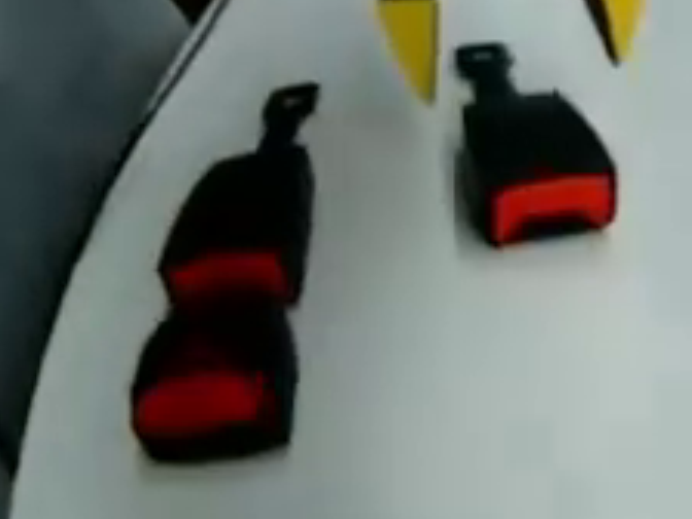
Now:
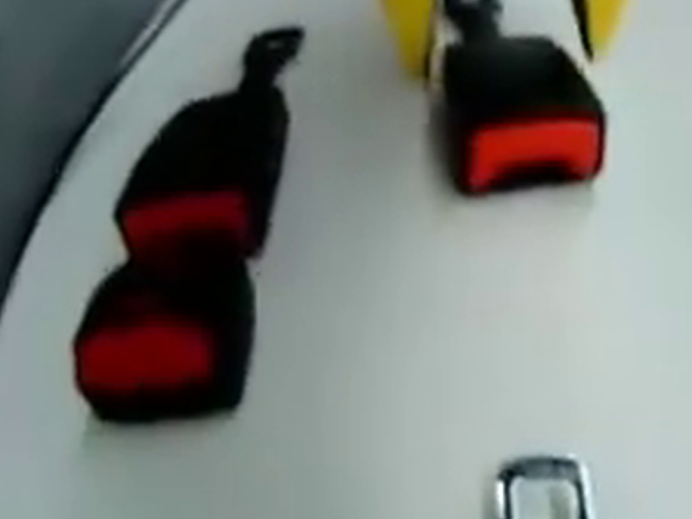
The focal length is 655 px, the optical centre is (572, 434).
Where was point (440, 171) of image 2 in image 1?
[465, 226]
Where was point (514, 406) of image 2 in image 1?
[542, 451]
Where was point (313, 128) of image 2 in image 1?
[338, 181]
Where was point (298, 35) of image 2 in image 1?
[314, 90]
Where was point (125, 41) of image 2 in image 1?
[144, 90]
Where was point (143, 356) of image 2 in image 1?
[197, 403]
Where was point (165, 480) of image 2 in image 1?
[218, 518]
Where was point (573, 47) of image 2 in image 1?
[578, 96]
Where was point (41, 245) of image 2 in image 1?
[78, 294]
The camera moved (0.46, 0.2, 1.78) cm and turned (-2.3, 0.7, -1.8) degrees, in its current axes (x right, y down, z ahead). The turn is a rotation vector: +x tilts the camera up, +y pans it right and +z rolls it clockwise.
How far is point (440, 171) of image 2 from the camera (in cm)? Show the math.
Same point in image 1: (465, 226)
Lens distortion: too large to triangulate
Depth by eye ~ 21.5 cm
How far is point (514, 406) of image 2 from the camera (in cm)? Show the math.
Same point in image 1: (542, 451)
Lens distortion: small
Corrected for the turn = (542, 451) rotated by (2.3, -0.7, 1.8) degrees = (534, 424)
Shift in x = 534 - 514 = 20 px
Pixels from centre = 534 - 572 = -38 px
Depth = (focal length * move right - pixels from centre * move ahead) / shift = (655 * 0.46 - (-38) * 1.78) / 20 = (301.3 - (-67.64)) / 20 = 368.94 / 20 = 18.4 cm
